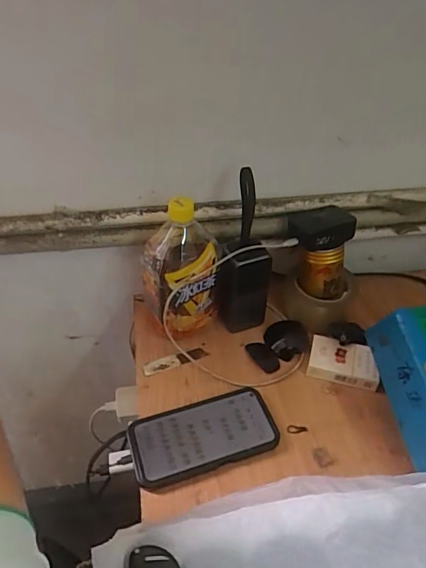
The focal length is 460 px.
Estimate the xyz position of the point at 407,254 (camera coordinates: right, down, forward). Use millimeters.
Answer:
(329, -50, 771)

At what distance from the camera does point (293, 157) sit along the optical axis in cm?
62.2

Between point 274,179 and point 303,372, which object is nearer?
point 303,372

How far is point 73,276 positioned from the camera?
66.8cm

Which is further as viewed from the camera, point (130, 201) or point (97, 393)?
point (97, 393)

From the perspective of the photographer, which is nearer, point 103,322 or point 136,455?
point 136,455

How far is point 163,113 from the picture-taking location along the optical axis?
541mm

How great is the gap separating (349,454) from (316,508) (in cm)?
18.9

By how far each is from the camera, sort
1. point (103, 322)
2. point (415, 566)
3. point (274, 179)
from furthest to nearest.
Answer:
1. point (103, 322)
2. point (274, 179)
3. point (415, 566)

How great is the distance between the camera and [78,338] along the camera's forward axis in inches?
30.90

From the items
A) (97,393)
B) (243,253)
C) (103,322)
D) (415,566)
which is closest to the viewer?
(415,566)

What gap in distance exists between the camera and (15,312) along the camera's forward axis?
708mm

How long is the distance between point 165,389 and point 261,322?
0.172 metres

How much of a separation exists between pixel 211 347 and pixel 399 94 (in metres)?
0.403

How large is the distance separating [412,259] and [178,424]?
504mm

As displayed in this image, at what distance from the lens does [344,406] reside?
0.572 metres

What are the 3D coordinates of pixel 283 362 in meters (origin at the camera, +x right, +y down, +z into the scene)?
(0.096, 0.107, 0.619)

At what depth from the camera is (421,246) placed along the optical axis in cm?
75.9

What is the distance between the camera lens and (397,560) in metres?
0.330

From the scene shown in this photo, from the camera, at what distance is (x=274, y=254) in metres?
0.702

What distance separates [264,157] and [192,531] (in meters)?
0.456

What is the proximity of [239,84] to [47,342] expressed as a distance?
1.809 ft

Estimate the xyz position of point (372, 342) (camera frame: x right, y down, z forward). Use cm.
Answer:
(19.0, 7.0, 54.3)
